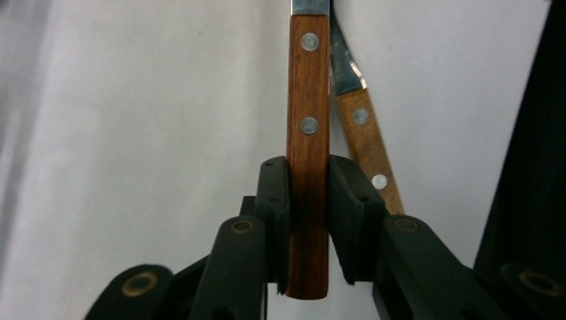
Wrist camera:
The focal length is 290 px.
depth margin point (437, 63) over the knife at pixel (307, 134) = 4 centimeters
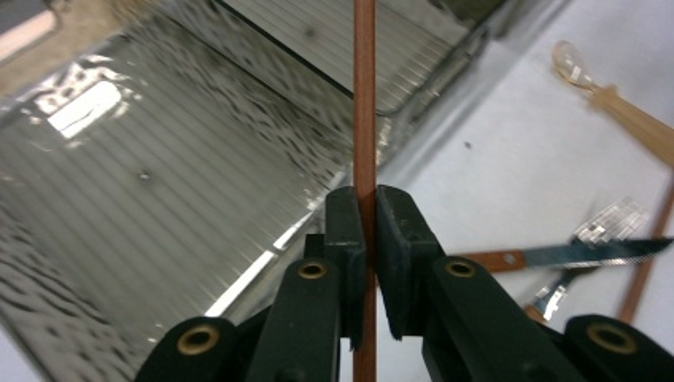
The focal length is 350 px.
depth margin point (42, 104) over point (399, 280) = 19 centimeters
